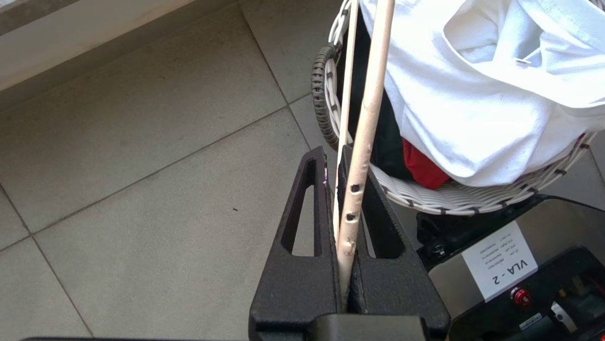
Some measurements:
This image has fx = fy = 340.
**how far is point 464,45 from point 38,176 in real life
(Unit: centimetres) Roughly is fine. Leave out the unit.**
78

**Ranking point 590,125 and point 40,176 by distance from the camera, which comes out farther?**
point 40,176

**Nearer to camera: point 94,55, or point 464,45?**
point 464,45

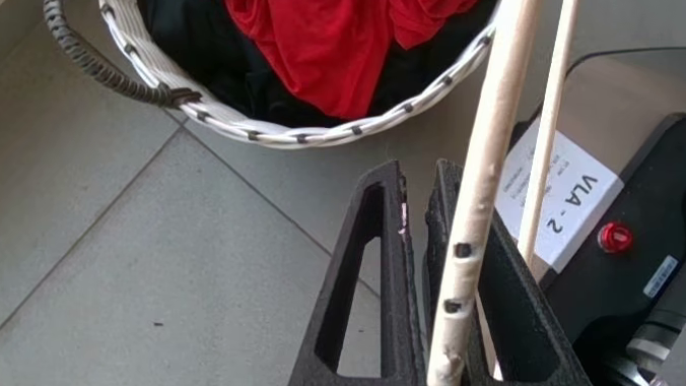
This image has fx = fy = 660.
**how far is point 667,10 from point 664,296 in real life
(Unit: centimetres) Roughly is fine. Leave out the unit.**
46

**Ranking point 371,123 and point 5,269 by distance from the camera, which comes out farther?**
point 5,269

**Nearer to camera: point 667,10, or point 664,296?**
point 664,296

